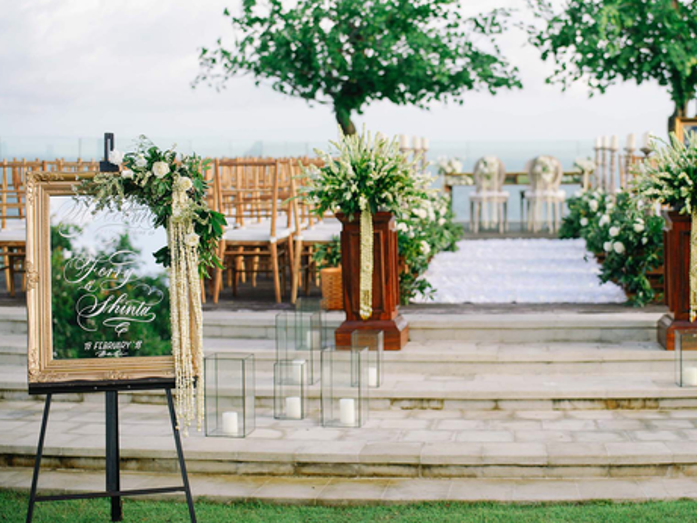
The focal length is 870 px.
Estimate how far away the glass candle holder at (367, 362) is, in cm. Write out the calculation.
Edge pixels: (369, 330), (369, 387)
Actual size ~ 36.8 cm
Size in the image = 387 - 330 = 57 px
Depth = focal length * actual size / size in the image = 870 * 36.8 / 57 = 561.7 cm
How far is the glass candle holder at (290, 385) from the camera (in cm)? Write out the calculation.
Edge pixels: (290, 359), (289, 419)
Actual size ~ 37.3 cm
Size in the image = sqrt((290 - 289)**2 + (419 - 359)**2) = 60 px
Depth = focal length * actual size / size in the image = 870 * 37.3 / 60 = 540.8 cm
